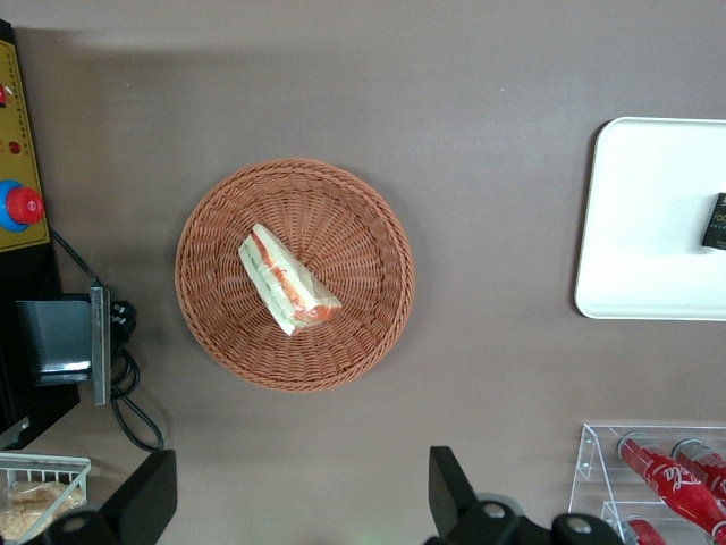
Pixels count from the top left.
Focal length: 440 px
How far away does the tray at pixel column 652, row 216 sit from the point where this was shot, in inches? Just the number. If something is missing from the image, reply "NOT_FOUND".
23.0
The basket at pixel column 295, row 274: less than 40 inches from camera? Write 1 for yes and 0 for no. If something is missing from the image, reply "NOT_FOUND".
1
